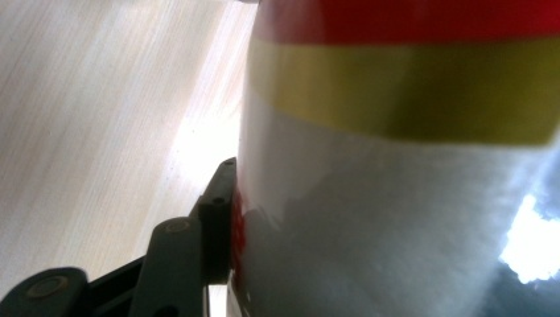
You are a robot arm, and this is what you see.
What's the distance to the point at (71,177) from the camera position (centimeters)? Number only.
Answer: 15.4
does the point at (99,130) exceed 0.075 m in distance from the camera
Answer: yes
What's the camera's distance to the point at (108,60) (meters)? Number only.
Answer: 0.157
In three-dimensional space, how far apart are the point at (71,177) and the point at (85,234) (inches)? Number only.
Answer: 1.5
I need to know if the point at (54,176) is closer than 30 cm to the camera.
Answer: yes
